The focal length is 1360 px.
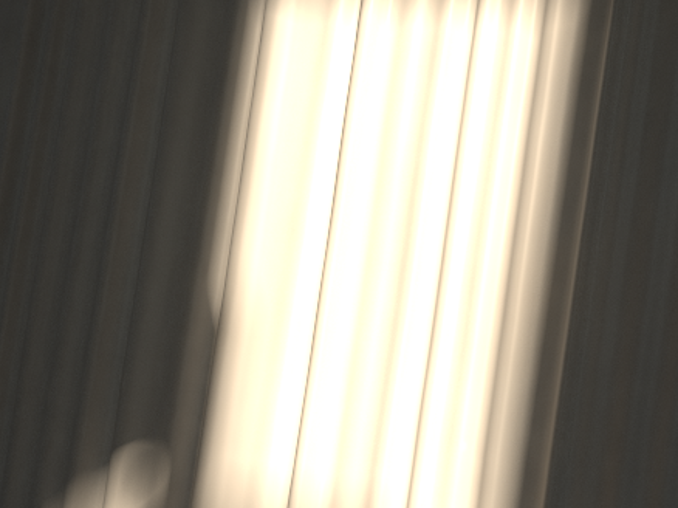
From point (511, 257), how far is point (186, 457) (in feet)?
6.99

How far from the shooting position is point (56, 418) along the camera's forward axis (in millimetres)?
7894

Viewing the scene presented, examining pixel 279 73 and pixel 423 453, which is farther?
pixel 279 73

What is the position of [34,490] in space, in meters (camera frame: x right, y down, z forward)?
(-1.72, 1.34, 7.85)

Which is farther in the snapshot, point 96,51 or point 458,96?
point 96,51

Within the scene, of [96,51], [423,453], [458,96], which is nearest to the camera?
[423,453]

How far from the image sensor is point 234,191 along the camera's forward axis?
7843mm

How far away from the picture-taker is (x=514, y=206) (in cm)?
714

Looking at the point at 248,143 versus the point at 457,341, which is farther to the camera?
the point at 248,143

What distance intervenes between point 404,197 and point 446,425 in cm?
125

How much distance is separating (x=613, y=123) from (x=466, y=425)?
1.72 meters

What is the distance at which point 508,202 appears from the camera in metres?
7.16

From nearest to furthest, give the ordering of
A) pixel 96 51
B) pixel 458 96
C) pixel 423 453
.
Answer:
1. pixel 423 453
2. pixel 458 96
3. pixel 96 51

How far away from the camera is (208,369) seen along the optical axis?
7.68 meters

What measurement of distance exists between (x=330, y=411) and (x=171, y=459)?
0.95 metres

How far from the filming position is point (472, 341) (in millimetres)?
7026

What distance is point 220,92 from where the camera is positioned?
310 inches

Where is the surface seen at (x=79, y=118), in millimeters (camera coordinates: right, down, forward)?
(-1480, -757, 8280)

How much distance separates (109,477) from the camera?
25.1ft

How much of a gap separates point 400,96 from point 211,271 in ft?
4.67

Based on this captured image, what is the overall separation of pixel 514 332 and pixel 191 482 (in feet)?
6.66

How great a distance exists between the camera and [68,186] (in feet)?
27.0

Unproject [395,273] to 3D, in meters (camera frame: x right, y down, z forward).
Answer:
(0.30, 0.10, 7.31)
